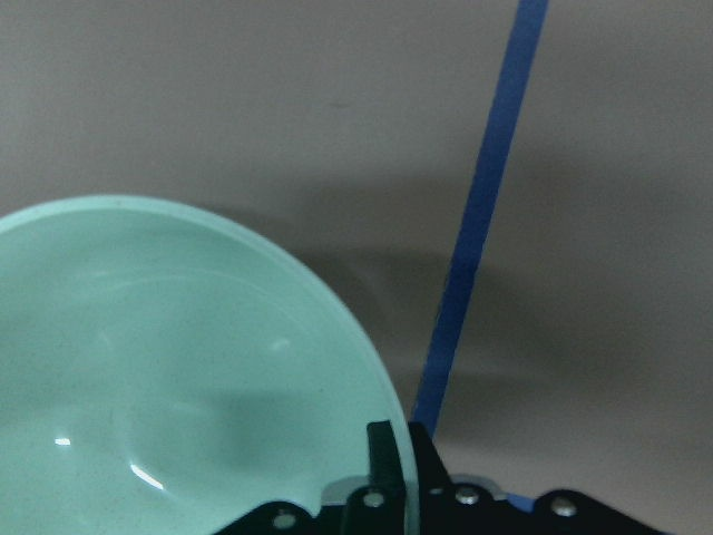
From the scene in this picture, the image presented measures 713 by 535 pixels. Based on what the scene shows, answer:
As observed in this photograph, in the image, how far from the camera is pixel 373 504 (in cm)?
11.1

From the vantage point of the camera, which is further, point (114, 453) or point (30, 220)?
point (114, 453)

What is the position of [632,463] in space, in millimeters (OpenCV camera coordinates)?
(99, 70, 187)

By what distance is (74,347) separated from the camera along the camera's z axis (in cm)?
17.2

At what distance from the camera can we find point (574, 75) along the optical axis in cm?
17.5

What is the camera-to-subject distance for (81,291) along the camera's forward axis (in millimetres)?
166

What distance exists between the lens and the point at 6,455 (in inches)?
6.61

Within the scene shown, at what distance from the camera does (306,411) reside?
0.576 ft

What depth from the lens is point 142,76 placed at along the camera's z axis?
7.22 inches

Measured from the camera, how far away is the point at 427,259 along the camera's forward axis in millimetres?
184

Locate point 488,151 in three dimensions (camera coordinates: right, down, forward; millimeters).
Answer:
(45, -41, 179)

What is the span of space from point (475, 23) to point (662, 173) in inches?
3.22

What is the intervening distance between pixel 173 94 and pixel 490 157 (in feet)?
0.37

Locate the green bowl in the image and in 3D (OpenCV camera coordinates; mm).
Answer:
(167, 368), at (-66, 34, 177)

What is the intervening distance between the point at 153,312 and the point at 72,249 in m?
0.03

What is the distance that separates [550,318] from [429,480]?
87mm

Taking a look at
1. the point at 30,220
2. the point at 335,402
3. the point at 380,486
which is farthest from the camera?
the point at 335,402

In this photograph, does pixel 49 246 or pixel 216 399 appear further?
pixel 216 399
